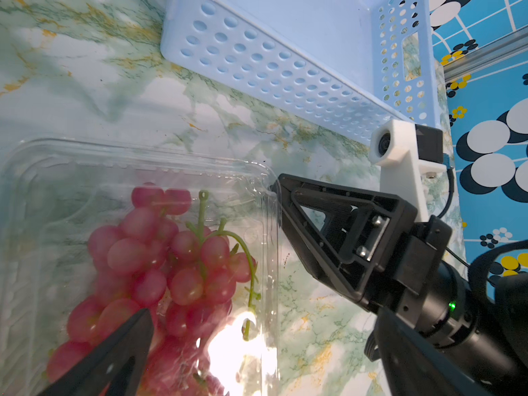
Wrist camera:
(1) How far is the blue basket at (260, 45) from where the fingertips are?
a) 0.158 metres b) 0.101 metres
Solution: a
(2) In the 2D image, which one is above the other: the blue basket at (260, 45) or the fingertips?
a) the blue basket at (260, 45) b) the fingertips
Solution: a
